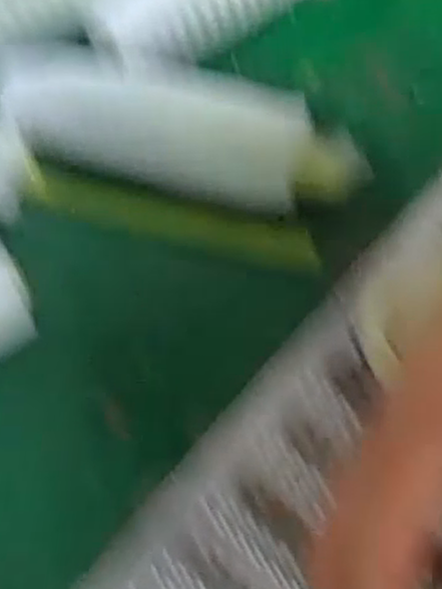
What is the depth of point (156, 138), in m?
0.482
